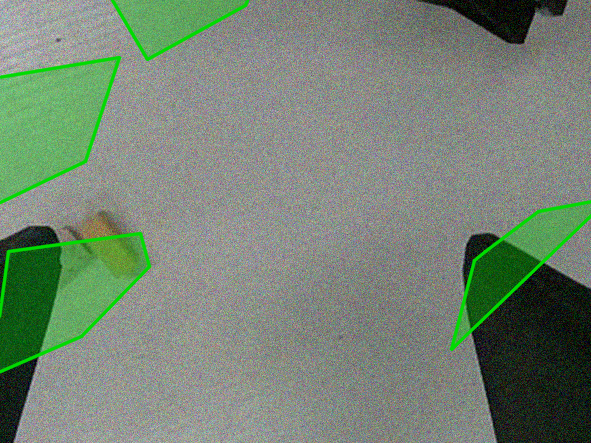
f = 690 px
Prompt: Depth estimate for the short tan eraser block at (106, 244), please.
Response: 33.7 cm

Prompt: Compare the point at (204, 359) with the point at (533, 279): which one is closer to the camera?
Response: the point at (533, 279)

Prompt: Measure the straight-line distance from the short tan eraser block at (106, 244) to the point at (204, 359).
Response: 8.5 cm

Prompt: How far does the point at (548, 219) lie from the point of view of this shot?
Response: 40.4 cm

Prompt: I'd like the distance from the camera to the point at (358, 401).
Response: 39.2 cm

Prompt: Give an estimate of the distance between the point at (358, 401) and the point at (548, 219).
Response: 15.2 cm

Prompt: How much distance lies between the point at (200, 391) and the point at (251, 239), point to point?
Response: 8.6 cm

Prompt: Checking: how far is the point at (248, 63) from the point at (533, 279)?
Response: 27.4 cm

